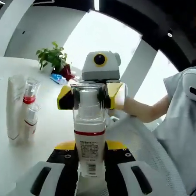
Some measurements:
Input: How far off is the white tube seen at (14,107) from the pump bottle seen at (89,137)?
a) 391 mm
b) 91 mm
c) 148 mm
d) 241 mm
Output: c
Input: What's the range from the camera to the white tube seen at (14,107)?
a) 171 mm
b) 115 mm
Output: b
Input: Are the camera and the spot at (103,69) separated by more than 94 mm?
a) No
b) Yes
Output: b
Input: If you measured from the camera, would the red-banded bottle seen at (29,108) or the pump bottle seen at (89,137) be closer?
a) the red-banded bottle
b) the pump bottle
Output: b
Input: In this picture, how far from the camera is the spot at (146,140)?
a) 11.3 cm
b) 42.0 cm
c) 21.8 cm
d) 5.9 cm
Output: c
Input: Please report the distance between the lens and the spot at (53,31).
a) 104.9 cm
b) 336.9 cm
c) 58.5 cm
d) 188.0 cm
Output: d
